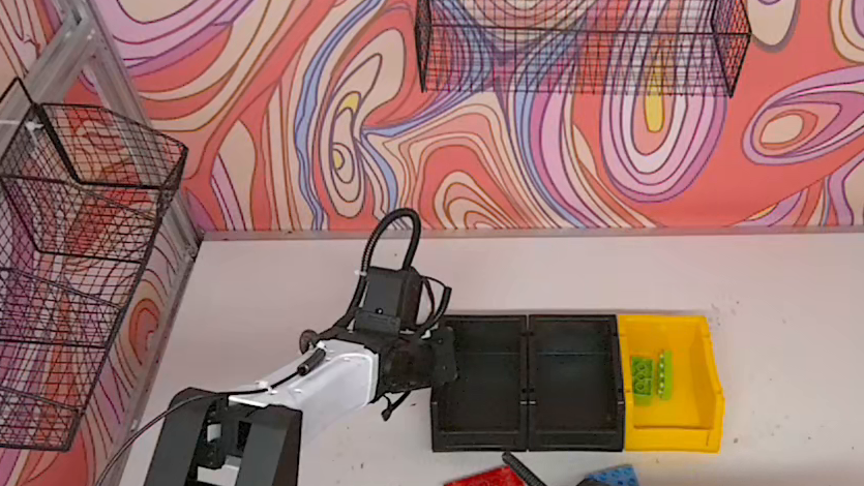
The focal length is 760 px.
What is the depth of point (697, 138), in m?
1.164
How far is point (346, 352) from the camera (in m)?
0.696
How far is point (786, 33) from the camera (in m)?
1.042
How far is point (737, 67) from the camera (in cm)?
84.6
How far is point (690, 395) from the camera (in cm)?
103.8
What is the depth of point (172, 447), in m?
0.525
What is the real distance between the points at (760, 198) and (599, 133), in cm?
30.2
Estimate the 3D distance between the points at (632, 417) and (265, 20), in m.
0.706
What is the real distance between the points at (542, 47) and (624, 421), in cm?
52.0
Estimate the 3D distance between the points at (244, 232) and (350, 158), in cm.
24.6
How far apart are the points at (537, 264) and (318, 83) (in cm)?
44.2
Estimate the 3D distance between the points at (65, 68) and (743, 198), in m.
0.970
